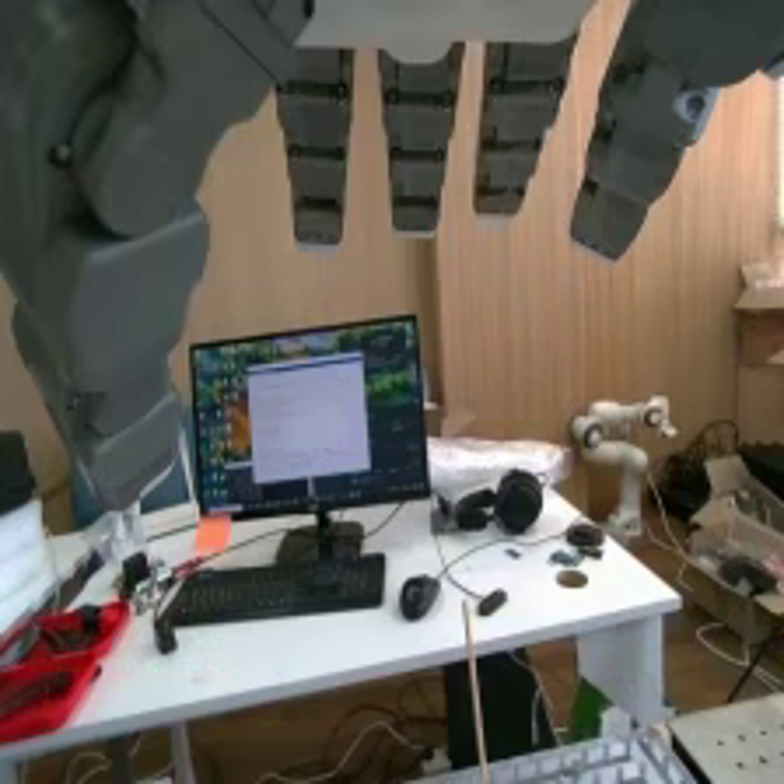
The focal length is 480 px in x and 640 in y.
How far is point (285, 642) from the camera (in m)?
0.84
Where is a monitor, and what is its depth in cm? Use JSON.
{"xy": [313, 421], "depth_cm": 111.8}
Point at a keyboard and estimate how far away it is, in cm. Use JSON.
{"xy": [278, 589], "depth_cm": 97.4}
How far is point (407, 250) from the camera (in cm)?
281.6
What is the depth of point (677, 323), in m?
2.94
